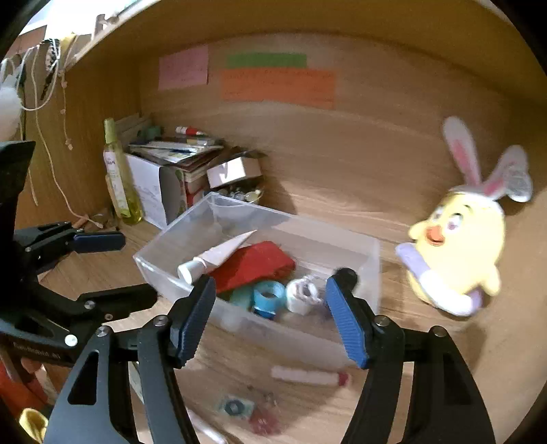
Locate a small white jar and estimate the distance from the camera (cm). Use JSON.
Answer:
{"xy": [301, 295], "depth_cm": 23.1}

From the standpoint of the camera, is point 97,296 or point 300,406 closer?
point 97,296

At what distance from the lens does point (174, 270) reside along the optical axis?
26.0cm

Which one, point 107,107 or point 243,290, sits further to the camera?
point 107,107

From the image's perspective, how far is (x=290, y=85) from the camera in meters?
0.283

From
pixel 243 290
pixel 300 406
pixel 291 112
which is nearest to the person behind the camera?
pixel 300 406

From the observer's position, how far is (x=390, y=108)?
0.241m

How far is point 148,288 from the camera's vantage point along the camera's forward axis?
0.371 feet

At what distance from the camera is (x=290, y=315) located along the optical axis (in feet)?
0.799

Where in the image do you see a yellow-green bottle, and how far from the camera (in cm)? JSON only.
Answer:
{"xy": [118, 178], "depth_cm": 30.4}

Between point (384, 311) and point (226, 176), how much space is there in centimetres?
32.0

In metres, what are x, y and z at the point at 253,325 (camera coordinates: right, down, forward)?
(-0.015, 0.087, 0.171)

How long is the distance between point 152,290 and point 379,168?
0.343m

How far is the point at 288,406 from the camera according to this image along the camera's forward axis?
152mm

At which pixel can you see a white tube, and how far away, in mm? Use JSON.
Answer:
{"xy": [219, 256], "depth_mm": 242}

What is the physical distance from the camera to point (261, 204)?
1.409ft

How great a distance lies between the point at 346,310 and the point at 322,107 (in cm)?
30.5

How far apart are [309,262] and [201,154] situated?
24.8 centimetres

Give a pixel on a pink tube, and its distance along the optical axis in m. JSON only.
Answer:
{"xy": [308, 376], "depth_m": 0.175}

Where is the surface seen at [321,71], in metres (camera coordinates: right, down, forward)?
(0.080, -0.238, 0.252)

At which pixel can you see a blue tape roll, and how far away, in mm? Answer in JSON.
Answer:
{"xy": [270, 294], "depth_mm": 250}

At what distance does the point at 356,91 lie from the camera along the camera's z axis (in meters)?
0.250

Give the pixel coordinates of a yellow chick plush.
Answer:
(458, 246)
